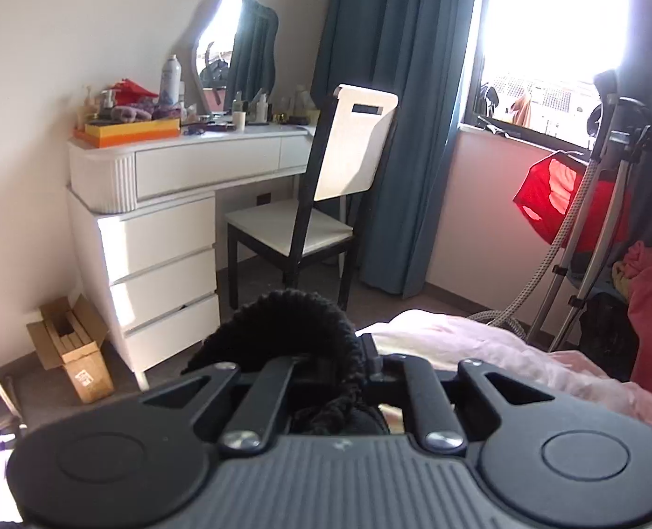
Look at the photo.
Which is at a greater distance from the camera, pixel [365, 290] or pixel [202, 395]?
Pixel [365, 290].

Pixel [388, 57] and pixel [550, 32]: distance, in metres?
Roughly 0.80 m.

Where along the depth axis is pixel [550, 32], counting from the camera, in metres?
Roughly 1.04 m.

distance camera pixel [398, 79]
I need it in metres.
Roughly 1.42 m.

What's the spatial distance between pixel [538, 97] and pixel [256, 155], in metres?
Roughly 1.25 m.

